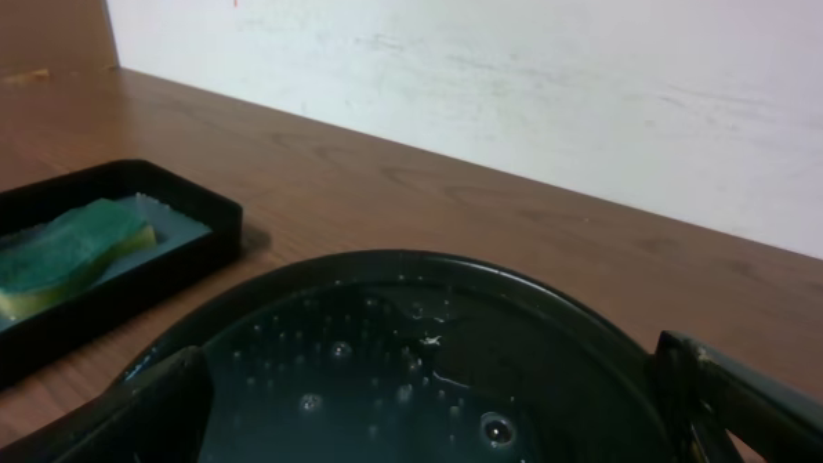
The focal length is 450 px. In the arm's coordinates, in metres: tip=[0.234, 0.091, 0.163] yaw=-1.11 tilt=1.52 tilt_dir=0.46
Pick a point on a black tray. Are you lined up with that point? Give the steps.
Black tray: pixel (43, 336)
Going straight down, the gripper lands: below the image
Error right in the image ≈ -0.221 m
Error up in the image ≈ 0.138 m
Image right, in the arm's axes = (cos(yaw), sin(yaw)) = (cos(-1.11), sin(-1.11)) = (0.445, -0.896)
Image up, in the arm's axes = (-sin(yaw), cos(yaw)) = (0.896, 0.445)
Move = error right × image right + error up × image up = -0.221 × (0.445, -0.896) + 0.138 × (0.896, 0.445) = (0.025, 0.259) m
New position = tip + move = (0.234, 0.091) + (0.025, 0.259) = (0.259, 0.350) m
Length of the move = √(0.025² + 0.259²) = 0.260 m
Lined up (within 0.02 m)? 0.260 ≥ 0.02, so no
